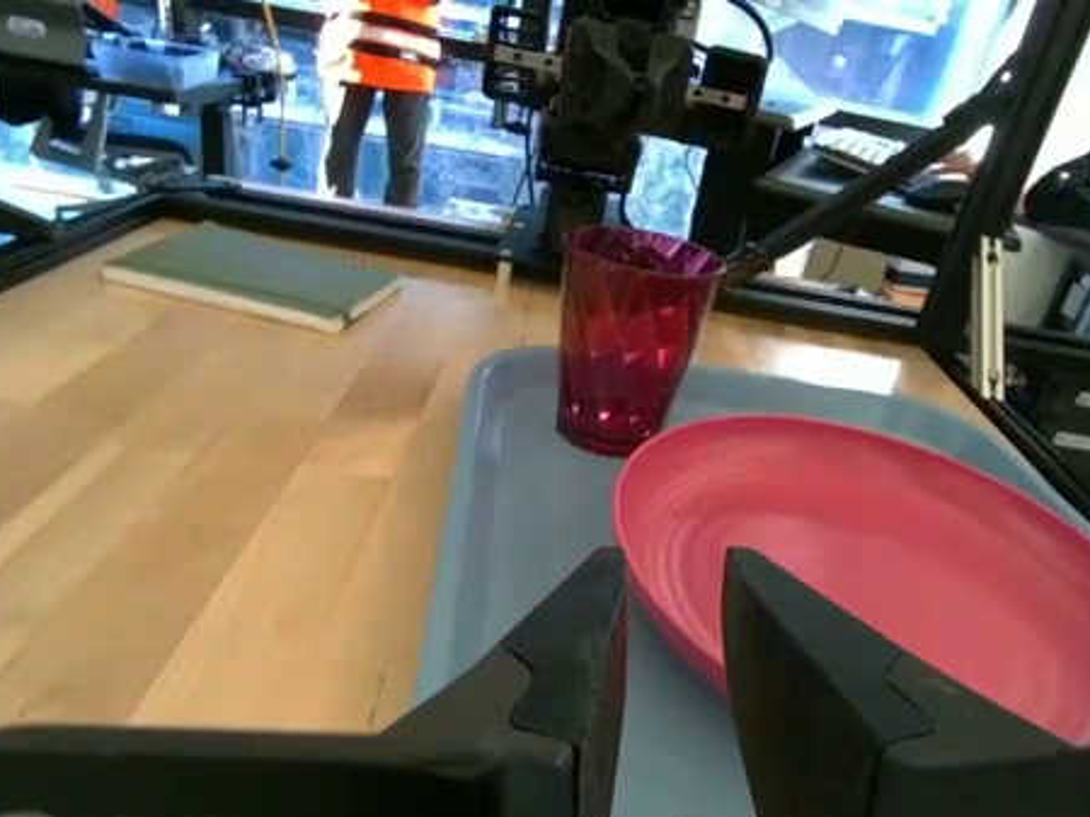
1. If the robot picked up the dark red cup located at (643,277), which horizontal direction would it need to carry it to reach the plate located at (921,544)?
right
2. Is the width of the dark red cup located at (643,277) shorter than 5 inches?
yes
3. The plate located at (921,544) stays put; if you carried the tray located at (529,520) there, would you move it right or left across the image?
right
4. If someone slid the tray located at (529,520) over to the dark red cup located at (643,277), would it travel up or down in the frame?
up
